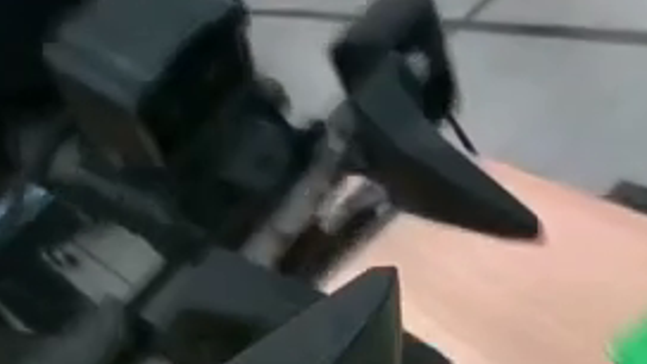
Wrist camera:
[request] What's the 3D distance point 22,98 to point 457,155?
[A] 15.0 centimetres
[B] 7.5 centimetres
[reply] [A]
[request] depth from camera for point 457,155
[A] 51.0 centimetres
[B] 25.2 centimetres
[reply] [B]
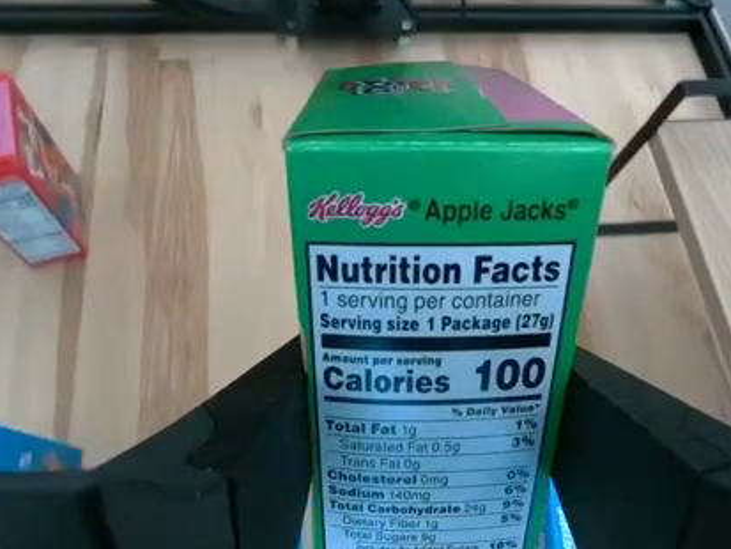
[request] What's the 3D distance point 429,193 to point 27,94?
[A] 159.4 centimetres
[B] 52.8 centimetres
[C] 91.7 centimetres
[reply] [B]
[request] depth from camera for point 41,135
[A] 63.1 centimetres
[B] 38.4 centimetres
[C] 23.4 centimetres
[reply] [B]
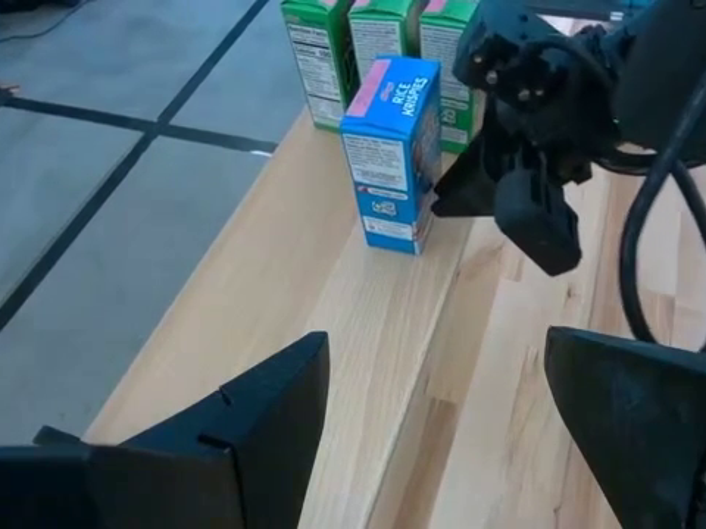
[request] What's the 3D distance point 143,312 to point 169,209?
[A] 25.7 centimetres
[B] 43.5 centimetres
[reply] [B]
[request] depth from camera for point 130,253
[A] 111.9 centimetres
[B] 46.5 centimetres
[C] 173.8 centimetres
[D] 72.1 centimetres
[reply] [C]
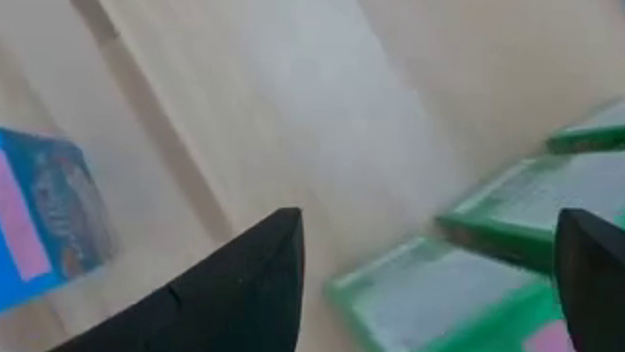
[request] What's the 3D distance point 289,147 to point 447,102?
[A] 6.8 centimetres
[B] 9.7 centimetres
[reply] [A]
[request] depth from camera for point 18,212
[A] 73.1 centimetres
[B] 26.8 centimetres
[C] 44.2 centimetres
[reply] [B]
